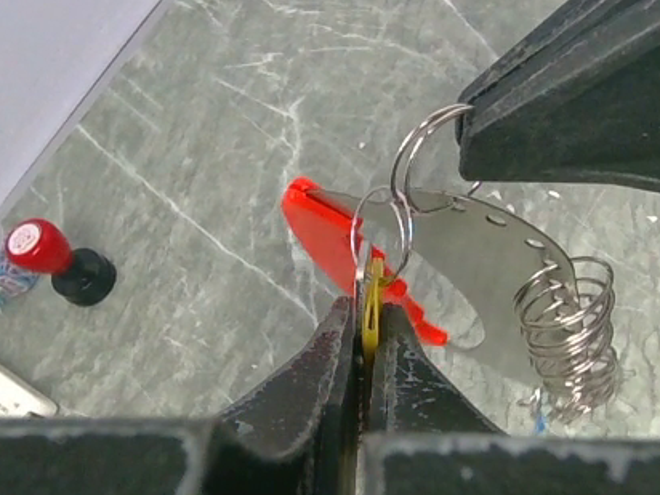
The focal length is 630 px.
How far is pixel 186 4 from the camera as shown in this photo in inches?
24.98

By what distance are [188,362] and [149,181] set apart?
0.169m

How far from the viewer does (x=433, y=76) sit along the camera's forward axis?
0.503 meters

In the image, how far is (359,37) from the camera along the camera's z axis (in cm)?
54.7

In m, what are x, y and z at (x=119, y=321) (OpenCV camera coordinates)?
(-0.153, 0.054, 0.481)

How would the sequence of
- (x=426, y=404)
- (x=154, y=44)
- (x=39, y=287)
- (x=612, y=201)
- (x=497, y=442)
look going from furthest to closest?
1. (x=154, y=44)
2. (x=39, y=287)
3. (x=612, y=201)
4. (x=426, y=404)
5. (x=497, y=442)

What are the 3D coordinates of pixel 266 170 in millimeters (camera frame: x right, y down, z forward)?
(-49, -61, 508)

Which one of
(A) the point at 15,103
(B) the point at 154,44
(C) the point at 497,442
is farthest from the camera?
(B) the point at 154,44

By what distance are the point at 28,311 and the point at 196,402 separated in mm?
172

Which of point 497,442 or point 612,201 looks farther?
point 612,201

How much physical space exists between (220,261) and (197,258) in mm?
20

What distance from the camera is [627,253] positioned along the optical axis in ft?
1.277

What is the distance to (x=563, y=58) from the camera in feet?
0.321

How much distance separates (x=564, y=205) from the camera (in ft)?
1.371

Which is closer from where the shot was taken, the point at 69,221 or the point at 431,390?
the point at 431,390

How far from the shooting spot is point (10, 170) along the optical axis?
0.593 m

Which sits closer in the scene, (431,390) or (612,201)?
(431,390)

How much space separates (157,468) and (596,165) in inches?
3.89

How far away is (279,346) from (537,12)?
34.2 centimetres

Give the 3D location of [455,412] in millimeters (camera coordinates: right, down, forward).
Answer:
(17, 22, 82)

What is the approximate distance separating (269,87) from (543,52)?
46.7 centimetres

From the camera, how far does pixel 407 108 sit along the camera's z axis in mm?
496

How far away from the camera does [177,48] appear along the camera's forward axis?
1.992 ft
